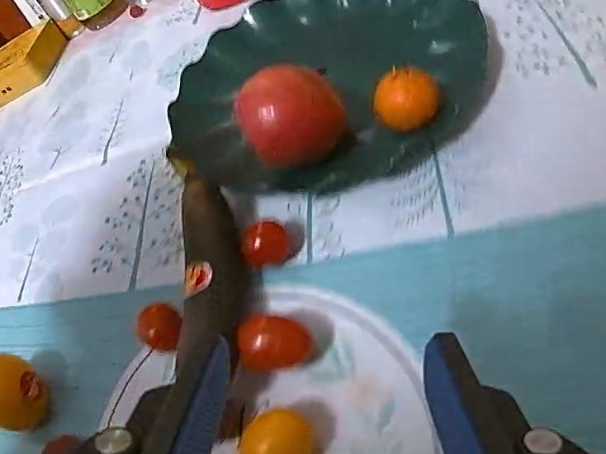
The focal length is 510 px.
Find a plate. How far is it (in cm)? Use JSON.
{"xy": [362, 23], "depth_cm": 38.6}
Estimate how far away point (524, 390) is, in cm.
20.4
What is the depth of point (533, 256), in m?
0.24
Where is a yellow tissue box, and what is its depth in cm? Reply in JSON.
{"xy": [23, 63], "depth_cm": 55.1}
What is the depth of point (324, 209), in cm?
30.1
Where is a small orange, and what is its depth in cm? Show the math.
Location: (408, 93)
Opposite edges: (373, 99), (438, 99)
Apparent size = 438 - 373 = 65 px
Actual size ~ 3.8 cm
Distance = focal length * actual size / apparent size = 510 * 3.8 / 65 = 29.8 cm
